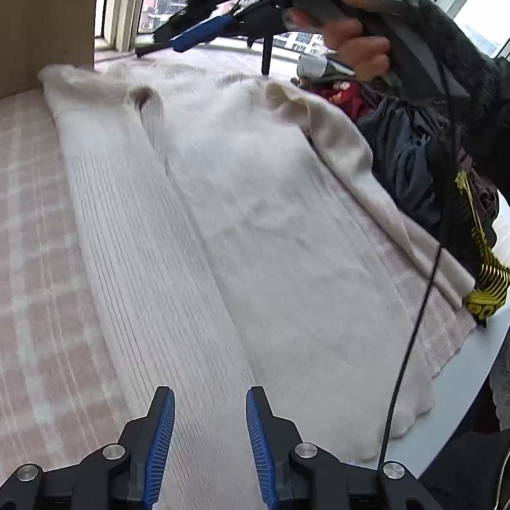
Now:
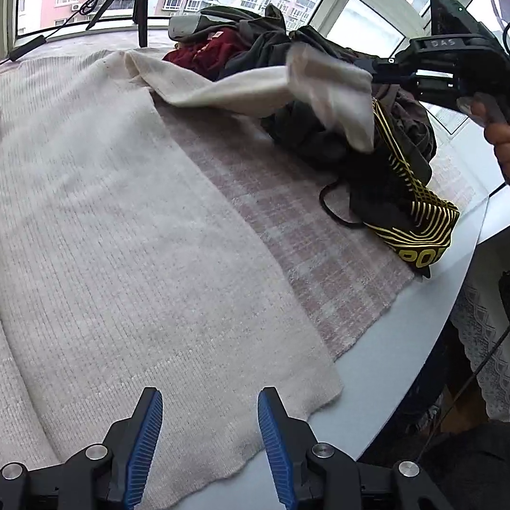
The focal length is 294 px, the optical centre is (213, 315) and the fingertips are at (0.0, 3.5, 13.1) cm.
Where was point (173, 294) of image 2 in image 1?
[345, 317]
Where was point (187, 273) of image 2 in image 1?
[352, 302]
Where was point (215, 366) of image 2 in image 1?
[370, 374]
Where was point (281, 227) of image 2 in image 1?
[400, 275]
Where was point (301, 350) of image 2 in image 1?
[416, 369]
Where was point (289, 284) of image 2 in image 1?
[410, 321]
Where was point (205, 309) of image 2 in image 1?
[364, 332]
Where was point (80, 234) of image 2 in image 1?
[276, 255]
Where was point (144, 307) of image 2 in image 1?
[328, 324]
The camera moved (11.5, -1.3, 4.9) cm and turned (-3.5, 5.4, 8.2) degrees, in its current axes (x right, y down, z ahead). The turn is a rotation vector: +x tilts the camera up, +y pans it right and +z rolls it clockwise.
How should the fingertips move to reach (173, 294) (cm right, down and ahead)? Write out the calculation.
Same point in image 1: (345, 317)
Lens distortion: too large to triangulate
Estimated depth ≈ 19.2 cm
Right of the camera = (x − centre x) × depth ÷ focal length = (173 − 213) × 19.2 ÷ 294 = -2.6 cm
Down from the camera = (y − centre y) × depth ÷ focal length = (294 − 315) × 19.2 ÷ 294 = -1.4 cm
From the fingertips = (right, down, depth) − fingertips = (-2.6, -1.4, 19.2) − (0.0, 3.5, 13.1) = (-2.6, -4.9, 6.1) cm
Between the fingers? no
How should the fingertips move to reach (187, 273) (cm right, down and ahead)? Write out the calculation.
Same point in image 1: (352, 302)
Lens distortion: too large to triangulate
Estimated depth ≈ 19.9 cm
Right of the camera = (x − centre x) × depth ÷ focal length = (187 − 213) × 19.9 ÷ 294 = -1.8 cm
Down from the camera = (y − centre y) × depth ÷ focal length = (273 − 315) × 19.9 ÷ 294 = -2.8 cm
From the fingertips = (right, down, depth) − fingertips = (-1.8, -2.8, 19.9) − (0.0, 3.5, 13.1) = (-1.8, -6.3, 6.8) cm
Between the fingers? no
